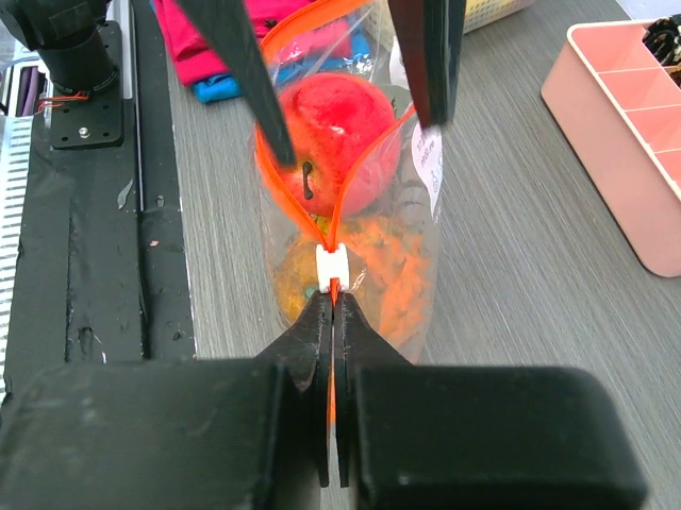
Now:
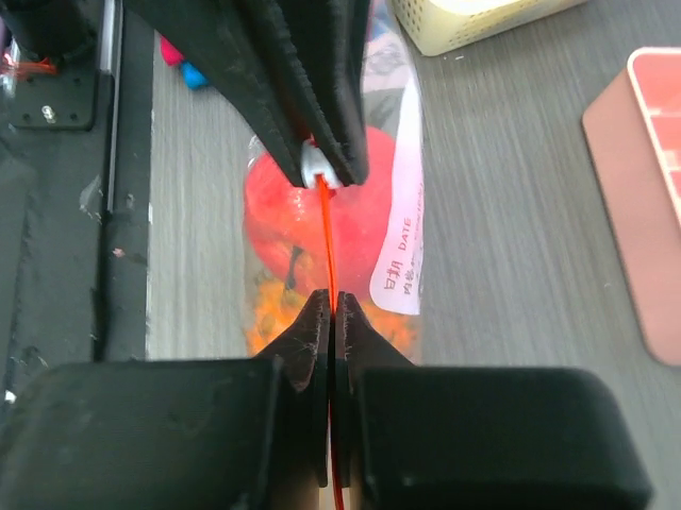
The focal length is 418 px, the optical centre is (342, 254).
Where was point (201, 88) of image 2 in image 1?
[212, 103]
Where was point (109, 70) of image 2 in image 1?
[131, 99]
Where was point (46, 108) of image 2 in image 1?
[82, 130]
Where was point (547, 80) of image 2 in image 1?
[504, 68]
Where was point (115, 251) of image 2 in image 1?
[152, 243]
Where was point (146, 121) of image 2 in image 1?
[167, 134]
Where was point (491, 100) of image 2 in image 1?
[461, 88]
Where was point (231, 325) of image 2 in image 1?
[267, 289]
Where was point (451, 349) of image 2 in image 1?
[470, 286]
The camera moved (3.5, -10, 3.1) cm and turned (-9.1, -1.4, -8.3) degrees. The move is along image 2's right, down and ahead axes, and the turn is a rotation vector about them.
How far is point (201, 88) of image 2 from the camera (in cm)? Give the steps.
Match in image 1: (212, 103)
Lens distortion: small
Corrected for the turn = (212, 103) rotated by (9.1, 1.4, 8.3) degrees = (243, 6)
Shift in y = 6 - 88 = -82 px
Pixels from centre = 6 - 254 = -248 px
Depth = (focal length × move down - pixels from centre × move ahead) / shift = (418 × (-10) - (-248) × 3.1) / (-82) = (-4180 - (-768.8)) / (-82) = -3411.2 / (-82) = 41.6 cm
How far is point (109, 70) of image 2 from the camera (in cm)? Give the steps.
Match in image 1: (131, 99)
Lens distortion: small
Corrected for the turn = (131, 99) rotated by (9.1, 1.4, 8.3) degrees = (158, -11)
Shift in y = -11 - 70 = -81 px
Pixels from centre = -11 - 254 = -265 px
Depth = (focal length × move down - pixels from centre × move ahead) / shift = (418 × (-10) - (-265) × 3.1) / (-81) = (-4180 - (-821.5)) / (-81) = -3358.5 / (-81) = 41.5 cm
